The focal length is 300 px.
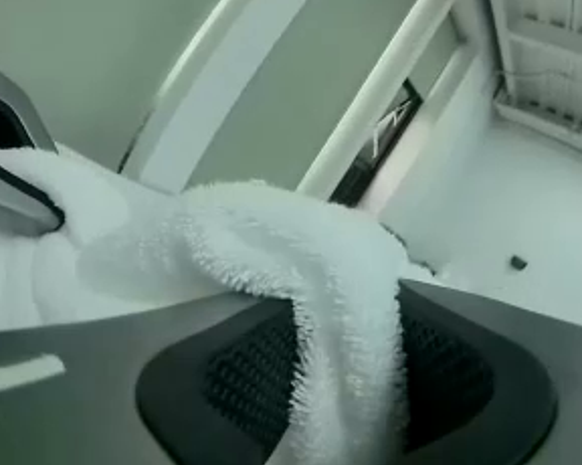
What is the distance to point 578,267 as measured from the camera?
2.350 meters

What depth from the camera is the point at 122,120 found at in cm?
114.9

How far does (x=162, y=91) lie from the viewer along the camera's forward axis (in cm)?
115.7

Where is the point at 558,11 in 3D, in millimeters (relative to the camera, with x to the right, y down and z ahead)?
(1899, -1458, 1240)

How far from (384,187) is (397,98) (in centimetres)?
74.3

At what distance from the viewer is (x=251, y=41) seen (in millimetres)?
1031

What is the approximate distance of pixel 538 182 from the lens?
103.93 inches

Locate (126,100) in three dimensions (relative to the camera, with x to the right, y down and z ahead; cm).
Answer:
(-67.8, -47.7, 110.4)

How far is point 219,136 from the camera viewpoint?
55.05 inches

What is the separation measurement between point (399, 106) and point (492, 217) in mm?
1805

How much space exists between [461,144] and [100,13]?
10.156 ft

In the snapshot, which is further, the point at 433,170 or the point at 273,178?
the point at 433,170

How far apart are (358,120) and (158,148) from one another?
3.704ft

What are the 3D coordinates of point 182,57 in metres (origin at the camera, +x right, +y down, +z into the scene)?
(-0.472, -0.672, 1.100)

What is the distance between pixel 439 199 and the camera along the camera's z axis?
10.343ft

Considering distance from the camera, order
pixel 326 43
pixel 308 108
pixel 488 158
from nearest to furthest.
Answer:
pixel 326 43 < pixel 308 108 < pixel 488 158

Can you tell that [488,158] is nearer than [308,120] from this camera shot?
No

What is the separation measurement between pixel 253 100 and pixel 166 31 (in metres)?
0.506

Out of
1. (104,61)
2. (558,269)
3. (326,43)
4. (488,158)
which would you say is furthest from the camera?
(488,158)

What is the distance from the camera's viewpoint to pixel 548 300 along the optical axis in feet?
8.369

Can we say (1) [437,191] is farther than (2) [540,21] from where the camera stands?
Yes

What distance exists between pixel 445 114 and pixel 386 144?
569 mm

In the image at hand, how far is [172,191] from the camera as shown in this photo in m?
1.297
